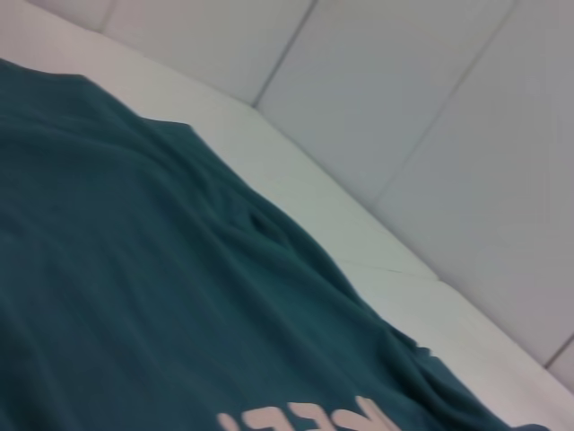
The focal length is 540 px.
<question>quick q: pixel (186, 295) farther from cam than pixel (48, 83)? Answer yes or no.</question>
<answer>no</answer>
<question>What depth does the camera see pixel (431, 42) at? A rough figure will do.</question>
<answer>~0.95 m</answer>
<question>Hey, which is nearer the camera, pixel (228, 180) or pixel (193, 356)?</question>
<answer>pixel (193, 356)</answer>
<question>Pixel (177, 165) vs pixel (425, 214): is the first one farther from the camera? Answer yes or no.</question>
<answer>no</answer>
<question>How far do you reckon pixel (193, 356) is from pixel (48, 83)? A rough figure will do.</question>
<answer>~0.35 m</answer>
